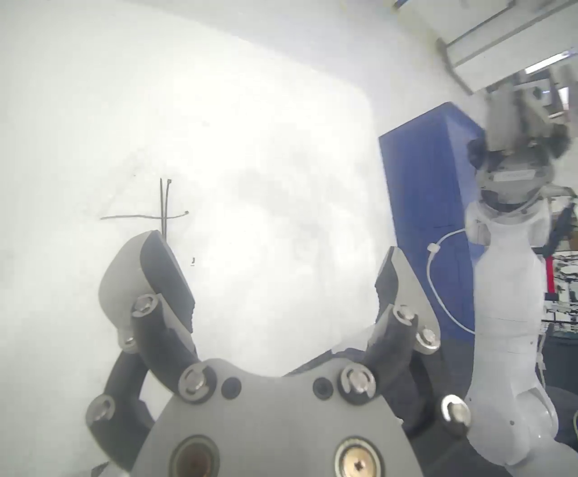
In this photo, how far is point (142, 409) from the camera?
6.9 cm

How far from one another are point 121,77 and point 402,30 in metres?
3.81

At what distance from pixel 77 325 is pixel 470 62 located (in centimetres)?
503.3

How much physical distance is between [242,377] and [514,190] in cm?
32.6

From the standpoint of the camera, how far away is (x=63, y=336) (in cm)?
21.5

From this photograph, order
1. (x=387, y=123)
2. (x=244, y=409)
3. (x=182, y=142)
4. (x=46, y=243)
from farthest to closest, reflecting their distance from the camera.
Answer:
(x=387, y=123) > (x=182, y=142) > (x=46, y=243) > (x=244, y=409)

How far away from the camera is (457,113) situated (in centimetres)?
56.0

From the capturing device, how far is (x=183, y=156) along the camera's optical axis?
0.31 meters

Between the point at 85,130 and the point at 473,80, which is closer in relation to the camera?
the point at 85,130

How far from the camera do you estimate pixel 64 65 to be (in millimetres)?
236

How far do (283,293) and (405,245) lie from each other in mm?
441

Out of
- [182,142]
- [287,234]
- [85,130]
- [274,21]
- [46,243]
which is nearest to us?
[46,243]

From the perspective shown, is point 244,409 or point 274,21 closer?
point 244,409

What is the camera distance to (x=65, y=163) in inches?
9.16

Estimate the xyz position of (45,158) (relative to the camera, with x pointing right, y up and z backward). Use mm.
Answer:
(-265, 89, -223)

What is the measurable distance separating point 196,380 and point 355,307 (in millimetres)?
461

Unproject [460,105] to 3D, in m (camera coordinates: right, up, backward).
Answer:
(2.970, 2.189, -3.350)

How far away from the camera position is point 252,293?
340 mm

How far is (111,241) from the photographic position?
9.83 inches

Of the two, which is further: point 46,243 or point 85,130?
point 85,130

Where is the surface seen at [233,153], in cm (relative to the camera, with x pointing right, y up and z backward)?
(-7.7, 13.8, -35.1)

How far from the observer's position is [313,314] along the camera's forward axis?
403 millimetres

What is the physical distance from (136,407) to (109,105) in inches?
13.53
